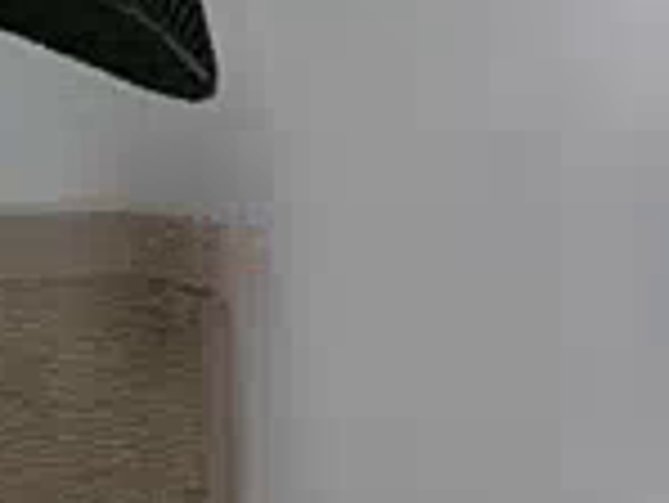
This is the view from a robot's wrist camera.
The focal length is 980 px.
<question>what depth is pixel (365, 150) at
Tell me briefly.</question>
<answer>Around 274 mm.</answer>
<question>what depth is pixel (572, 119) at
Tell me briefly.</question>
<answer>Around 291 mm.</answer>
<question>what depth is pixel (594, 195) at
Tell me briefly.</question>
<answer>Around 293 mm.</answer>
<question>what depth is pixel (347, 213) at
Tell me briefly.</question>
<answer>Around 272 mm.</answer>
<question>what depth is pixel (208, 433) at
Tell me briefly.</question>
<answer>Around 258 mm.</answer>
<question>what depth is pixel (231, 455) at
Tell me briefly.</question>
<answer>Around 259 mm.</answer>
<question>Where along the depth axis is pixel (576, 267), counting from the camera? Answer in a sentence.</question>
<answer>The camera is 290 mm from pixel (576, 267).</answer>
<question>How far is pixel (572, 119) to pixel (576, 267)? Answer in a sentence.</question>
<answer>They're about 45 mm apart.</answer>
